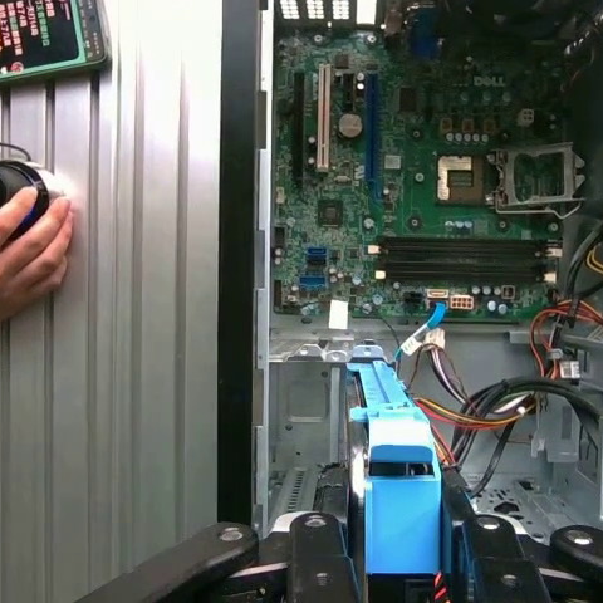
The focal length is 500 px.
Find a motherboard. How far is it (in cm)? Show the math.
Location: (426, 175)
Edges: (421, 315), (429, 59)
Apparent span = sqrt((429 - 421)^2 + (315 - 59)^2) = 256 px
Actual span: about 21.7 cm
Depth = focal length * actual span / apparent span = 500 * 21.7 / 256 = 42.4 cm
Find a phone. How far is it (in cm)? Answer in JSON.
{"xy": [8, 43], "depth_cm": 42.3}
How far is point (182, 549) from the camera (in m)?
0.10
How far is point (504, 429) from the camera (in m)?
0.44
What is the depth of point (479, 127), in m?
0.42
